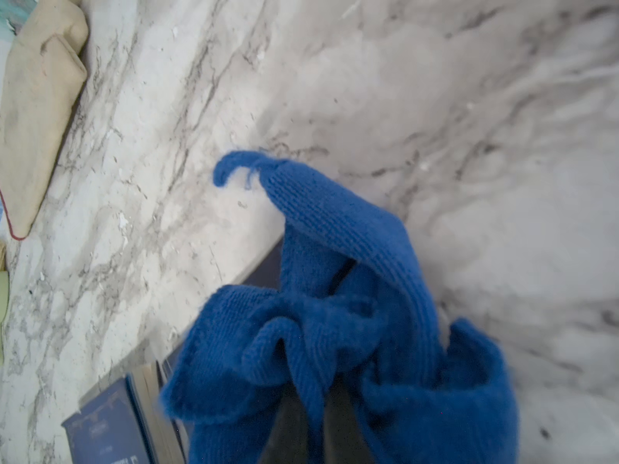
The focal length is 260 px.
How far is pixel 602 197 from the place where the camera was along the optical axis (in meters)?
0.07

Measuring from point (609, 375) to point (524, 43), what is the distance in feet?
0.31

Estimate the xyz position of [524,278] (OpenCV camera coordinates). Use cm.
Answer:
(6.7, 1.3, 8.2)

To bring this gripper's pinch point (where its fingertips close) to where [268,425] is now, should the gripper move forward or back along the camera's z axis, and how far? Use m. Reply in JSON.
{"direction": "back", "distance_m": 0.022}

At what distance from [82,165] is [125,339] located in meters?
0.15

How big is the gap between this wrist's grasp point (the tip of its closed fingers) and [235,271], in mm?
68

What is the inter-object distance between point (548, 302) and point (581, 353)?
0.049 feet

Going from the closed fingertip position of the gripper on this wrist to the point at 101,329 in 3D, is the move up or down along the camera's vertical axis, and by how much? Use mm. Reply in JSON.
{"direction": "down", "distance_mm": 26}

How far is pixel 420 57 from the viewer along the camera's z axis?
3.73 inches

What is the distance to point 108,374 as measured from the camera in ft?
0.70

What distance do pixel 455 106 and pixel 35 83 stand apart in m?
0.34

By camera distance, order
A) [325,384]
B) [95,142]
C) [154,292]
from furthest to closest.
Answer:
[95,142] > [154,292] > [325,384]

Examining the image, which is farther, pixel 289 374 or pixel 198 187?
pixel 198 187

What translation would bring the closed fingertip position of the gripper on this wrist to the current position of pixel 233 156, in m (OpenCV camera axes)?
(-0.040, -0.088, 0.042)

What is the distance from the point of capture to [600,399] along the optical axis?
7.4cm

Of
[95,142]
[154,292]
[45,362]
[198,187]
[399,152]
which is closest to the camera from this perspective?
[399,152]

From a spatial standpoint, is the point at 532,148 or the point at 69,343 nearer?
the point at 532,148

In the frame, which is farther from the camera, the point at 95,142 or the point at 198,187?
the point at 95,142

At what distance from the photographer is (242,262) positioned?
0.455ft

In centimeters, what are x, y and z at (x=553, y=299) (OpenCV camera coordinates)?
(7.3, 1.9, 7.9)

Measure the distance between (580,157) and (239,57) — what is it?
14.7cm

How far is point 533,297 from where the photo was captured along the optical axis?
0.265 feet

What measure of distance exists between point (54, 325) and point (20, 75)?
0.23 m

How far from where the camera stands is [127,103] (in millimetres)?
191

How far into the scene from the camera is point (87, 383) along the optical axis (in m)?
0.23

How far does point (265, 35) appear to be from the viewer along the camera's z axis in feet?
0.42

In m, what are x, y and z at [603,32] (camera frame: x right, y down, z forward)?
(0.081, -0.052, 0.072)
